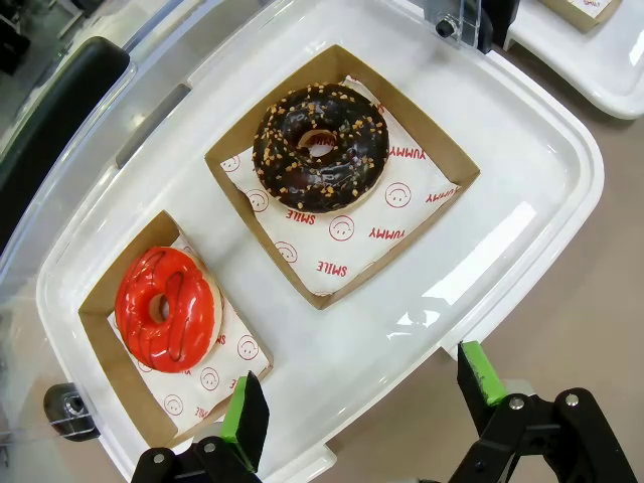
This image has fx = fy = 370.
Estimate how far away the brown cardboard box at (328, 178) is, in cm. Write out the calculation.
Real size: about 13.9 cm
Opposite edges: (258, 240), (413, 103)
Apparent size = sqrt((413 - 258)^2 + (240 - 103)^2) = 207 px
Distance from the camera = focal length * real size / apparent size = 370 * 13.9 / 207 = 24.8 cm
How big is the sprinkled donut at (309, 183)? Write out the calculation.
Real size: about 8.9 cm
Opposite edges: (254, 147), (387, 147)
Apparent size = 387 - 254 = 133 px
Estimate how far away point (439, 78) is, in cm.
24.1
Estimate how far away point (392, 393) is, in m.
0.234
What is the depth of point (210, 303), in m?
0.238
